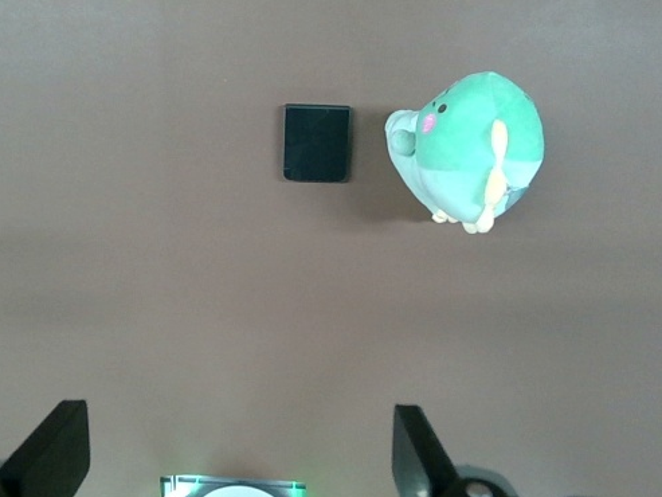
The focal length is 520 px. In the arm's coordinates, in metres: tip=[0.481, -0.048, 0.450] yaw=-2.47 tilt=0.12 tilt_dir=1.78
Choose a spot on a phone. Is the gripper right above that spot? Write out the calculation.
Phone: pixel (317, 143)
Going straight down, the gripper lands at: (286, 193)
Gap right in the image ≈ 0.035 m
Gap up in the image ≈ 0.059 m
Image right, in the arm's axes = (cos(yaw), sin(yaw)) = (cos(-2.47), sin(-2.47)) = (-0.783, -0.622)
Image up, in the arm's axes = (-sin(yaw), cos(yaw)) = (0.622, -0.783)
Move = gap right × image right + gap up × image up = 0.035 × (-0.783, -0.622) + 0.059 × (0.622, -0.783) = (0.009, -0.068) m
New position = tip + move = (0.481, -0.048) + (0.009, -0.068) = (0.490, -0.116) m
Distance to move = √(0.009² + (-0.068)²) = 0.069 m
Lined up (within 0.02 m)? 0.069 ≥ 0.02, so no
